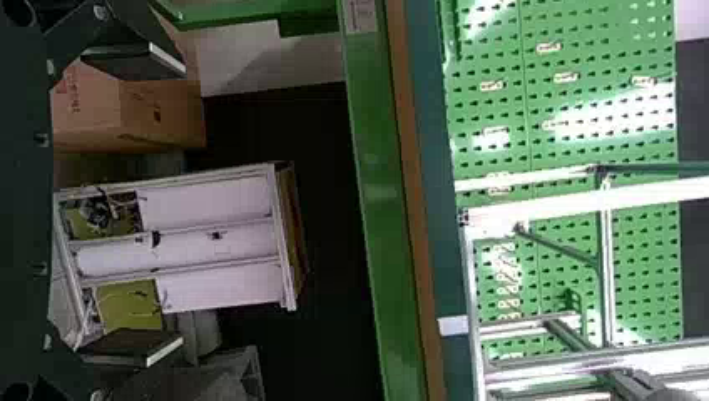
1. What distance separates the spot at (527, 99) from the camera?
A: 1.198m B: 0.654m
A
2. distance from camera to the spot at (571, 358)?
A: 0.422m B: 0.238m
A
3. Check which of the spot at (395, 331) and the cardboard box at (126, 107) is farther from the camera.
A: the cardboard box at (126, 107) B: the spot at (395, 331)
A
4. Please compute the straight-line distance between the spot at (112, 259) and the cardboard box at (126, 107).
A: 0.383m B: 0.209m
A
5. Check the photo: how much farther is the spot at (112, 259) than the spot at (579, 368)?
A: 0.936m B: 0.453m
B
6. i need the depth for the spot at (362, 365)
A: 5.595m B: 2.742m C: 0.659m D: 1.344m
D
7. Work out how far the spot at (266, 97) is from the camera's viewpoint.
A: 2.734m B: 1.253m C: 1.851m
B
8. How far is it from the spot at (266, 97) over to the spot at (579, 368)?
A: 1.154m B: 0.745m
A
